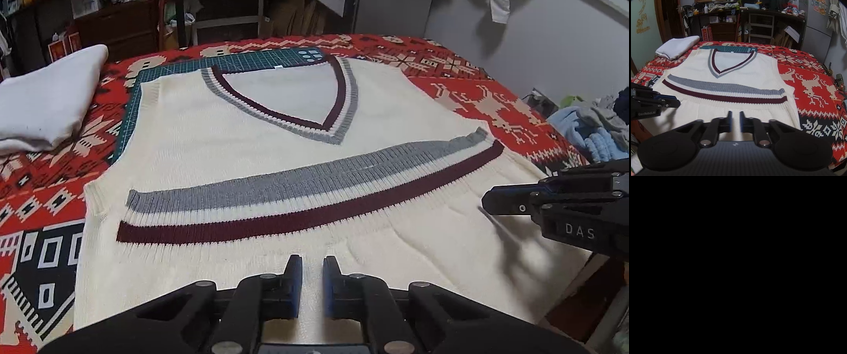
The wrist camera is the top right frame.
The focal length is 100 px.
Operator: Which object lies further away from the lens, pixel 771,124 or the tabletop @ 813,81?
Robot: The tabletop @ 813,81.
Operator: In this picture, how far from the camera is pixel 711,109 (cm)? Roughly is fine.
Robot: 21 cm.
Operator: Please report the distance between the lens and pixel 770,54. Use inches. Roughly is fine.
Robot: 16 in.
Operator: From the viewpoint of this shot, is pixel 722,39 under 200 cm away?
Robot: Yes.
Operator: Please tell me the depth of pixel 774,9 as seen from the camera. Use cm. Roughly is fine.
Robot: 103 cm.
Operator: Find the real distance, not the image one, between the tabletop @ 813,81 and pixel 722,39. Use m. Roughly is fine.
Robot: 1.77 m.
